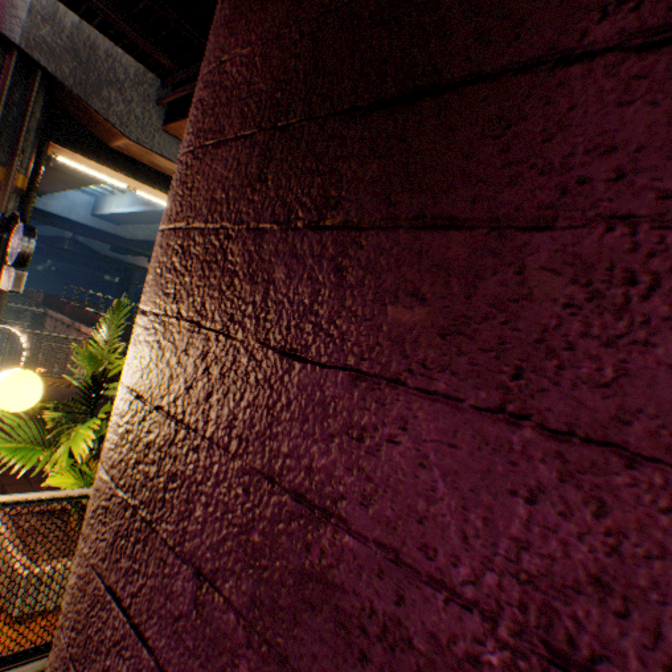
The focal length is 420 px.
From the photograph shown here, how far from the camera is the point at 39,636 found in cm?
287

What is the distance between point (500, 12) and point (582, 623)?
1340 millimetres

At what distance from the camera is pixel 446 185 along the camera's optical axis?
1.08m

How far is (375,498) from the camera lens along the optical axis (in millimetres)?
1056

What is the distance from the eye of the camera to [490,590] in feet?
2.83

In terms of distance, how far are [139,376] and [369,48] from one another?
5.28ft

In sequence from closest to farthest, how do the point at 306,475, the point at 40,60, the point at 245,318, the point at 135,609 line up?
the point at 306,475, the point at 245,318, the point at 135,609, the point at 40,60

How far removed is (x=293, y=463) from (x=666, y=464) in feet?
2.81

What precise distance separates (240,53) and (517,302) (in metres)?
1.71

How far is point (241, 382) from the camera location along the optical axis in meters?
1.45

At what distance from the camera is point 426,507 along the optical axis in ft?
3.19

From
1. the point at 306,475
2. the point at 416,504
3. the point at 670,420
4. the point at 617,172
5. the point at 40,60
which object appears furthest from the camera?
the point at 40,60

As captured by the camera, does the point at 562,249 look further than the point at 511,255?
No

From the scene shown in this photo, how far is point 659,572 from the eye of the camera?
2.35 ft

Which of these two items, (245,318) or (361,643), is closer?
(361,643)

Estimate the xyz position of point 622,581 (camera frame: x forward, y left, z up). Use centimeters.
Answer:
(74, -48, -41)

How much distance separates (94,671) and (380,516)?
63.5 inches

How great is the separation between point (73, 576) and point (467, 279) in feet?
7.63

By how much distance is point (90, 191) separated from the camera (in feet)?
93.1

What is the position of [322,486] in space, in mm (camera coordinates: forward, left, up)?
(1162, 41, -409)

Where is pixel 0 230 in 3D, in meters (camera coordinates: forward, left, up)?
(5.94, 4.93, 1.55)

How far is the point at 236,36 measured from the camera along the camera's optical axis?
1892mm

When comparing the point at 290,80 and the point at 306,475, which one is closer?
the point at 306,475
